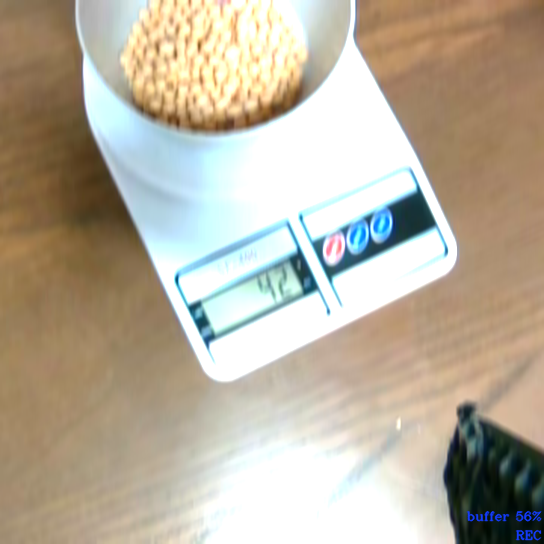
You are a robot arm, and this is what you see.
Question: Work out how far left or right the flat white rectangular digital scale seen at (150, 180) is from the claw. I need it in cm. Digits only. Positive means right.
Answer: -4

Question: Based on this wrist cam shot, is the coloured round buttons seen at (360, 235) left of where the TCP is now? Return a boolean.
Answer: False

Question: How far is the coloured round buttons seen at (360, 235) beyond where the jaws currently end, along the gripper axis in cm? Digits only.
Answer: 17

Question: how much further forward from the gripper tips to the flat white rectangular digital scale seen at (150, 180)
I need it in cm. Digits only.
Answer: 17

